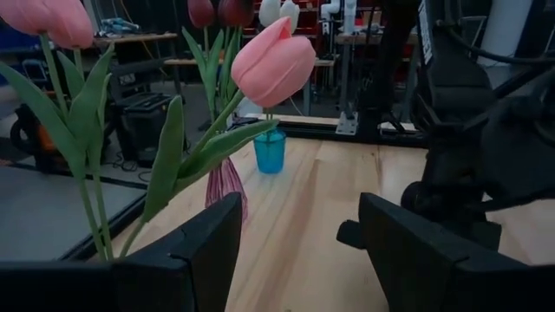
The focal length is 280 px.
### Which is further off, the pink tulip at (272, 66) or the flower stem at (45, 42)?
the flower stem

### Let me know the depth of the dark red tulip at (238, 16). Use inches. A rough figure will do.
13 in

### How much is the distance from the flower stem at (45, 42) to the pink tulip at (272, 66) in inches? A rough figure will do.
7 in

